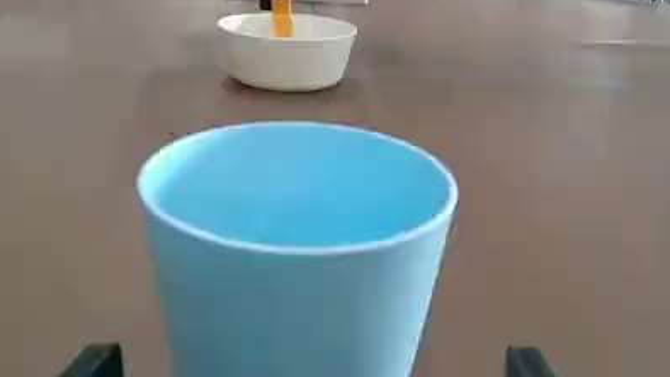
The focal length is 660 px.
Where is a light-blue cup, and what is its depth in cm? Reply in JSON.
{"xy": [300, 235], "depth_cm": 19.9}
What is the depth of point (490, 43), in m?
0.811
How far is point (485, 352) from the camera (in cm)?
23.9
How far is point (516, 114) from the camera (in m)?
0.525
